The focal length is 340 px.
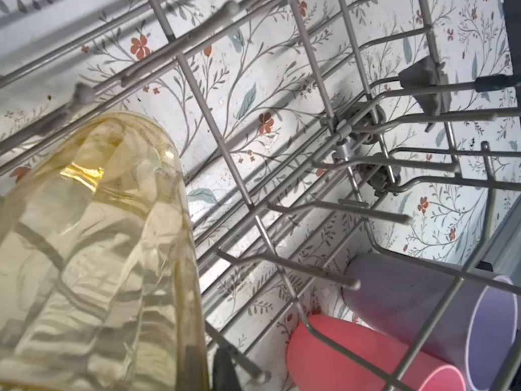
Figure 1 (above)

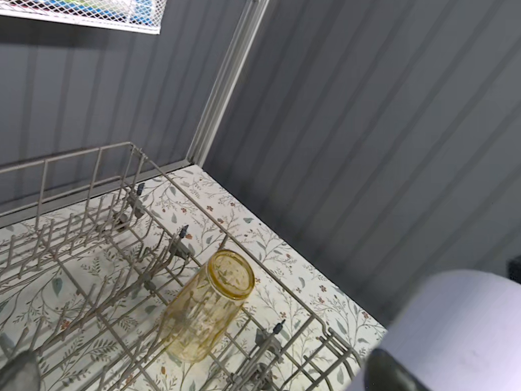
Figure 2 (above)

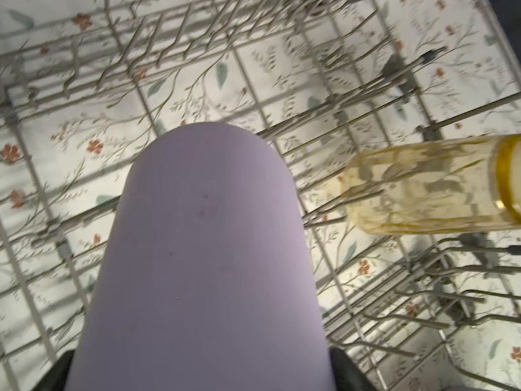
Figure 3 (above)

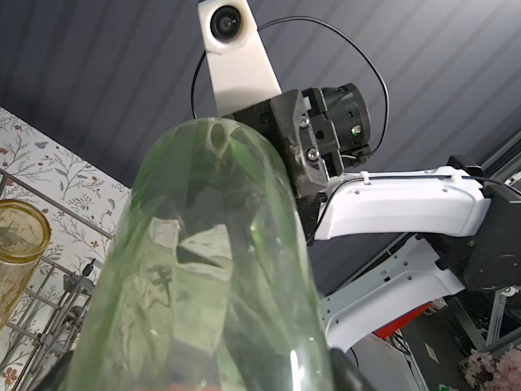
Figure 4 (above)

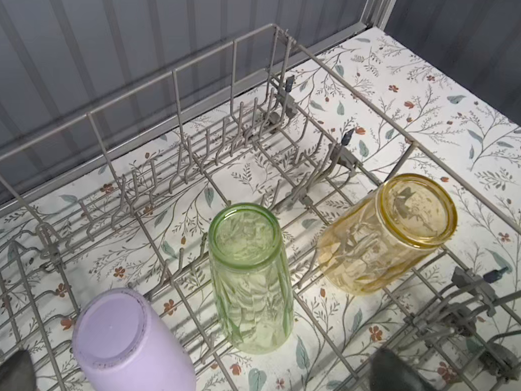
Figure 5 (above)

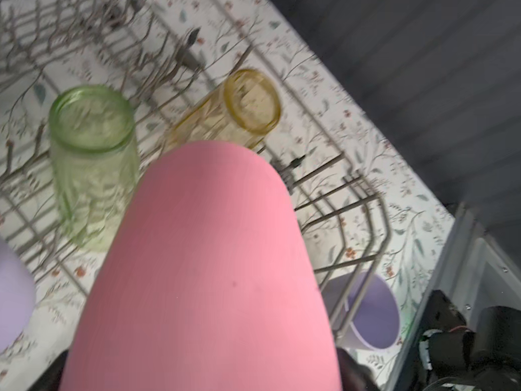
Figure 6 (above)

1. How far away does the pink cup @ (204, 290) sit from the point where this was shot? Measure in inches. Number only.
2.8
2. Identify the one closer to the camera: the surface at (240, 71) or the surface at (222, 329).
surface at (222, 329)
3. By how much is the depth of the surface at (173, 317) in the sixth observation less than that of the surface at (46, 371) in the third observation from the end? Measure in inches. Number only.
11.6
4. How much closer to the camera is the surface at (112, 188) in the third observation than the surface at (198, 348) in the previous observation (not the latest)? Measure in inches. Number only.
3.5
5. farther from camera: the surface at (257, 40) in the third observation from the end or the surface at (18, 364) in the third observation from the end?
surface at (18, 364) in the third observation from the end
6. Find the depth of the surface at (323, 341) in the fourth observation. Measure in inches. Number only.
3.6
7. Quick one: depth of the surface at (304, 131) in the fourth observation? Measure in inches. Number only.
8.8
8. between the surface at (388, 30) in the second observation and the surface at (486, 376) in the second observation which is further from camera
surface at (388, 30) in the second observation
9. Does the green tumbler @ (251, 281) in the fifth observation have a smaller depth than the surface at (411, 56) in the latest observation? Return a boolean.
true
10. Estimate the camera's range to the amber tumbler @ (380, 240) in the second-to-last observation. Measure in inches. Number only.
12.1
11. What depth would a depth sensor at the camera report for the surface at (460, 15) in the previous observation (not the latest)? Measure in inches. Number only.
25.0
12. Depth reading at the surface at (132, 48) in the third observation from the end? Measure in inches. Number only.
23.5
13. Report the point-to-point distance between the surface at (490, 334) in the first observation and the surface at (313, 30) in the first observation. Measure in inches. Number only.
10.0
